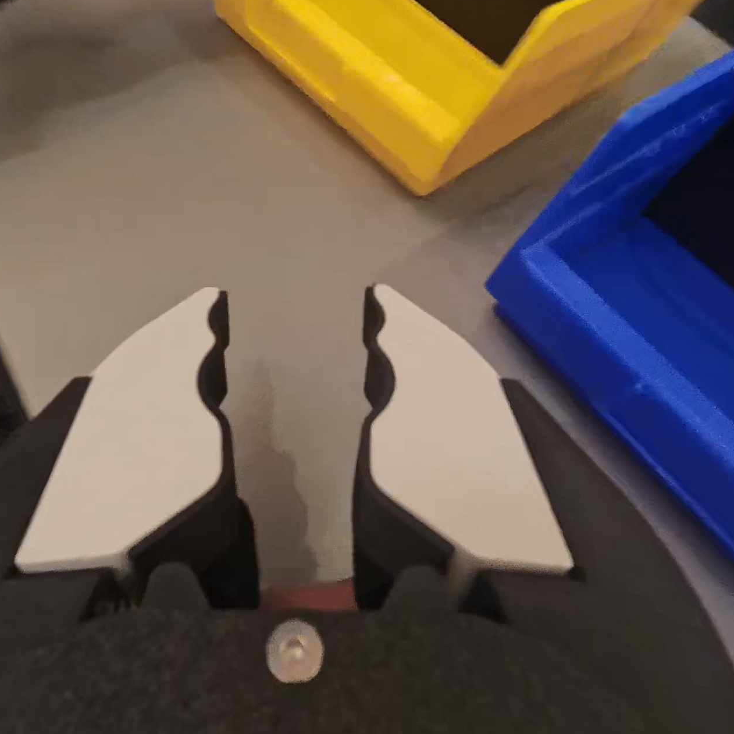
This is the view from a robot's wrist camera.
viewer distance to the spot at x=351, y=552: 0.17 m
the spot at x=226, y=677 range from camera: 0.05 m
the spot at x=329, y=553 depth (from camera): 0.17 m
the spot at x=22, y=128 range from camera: 0.20 m
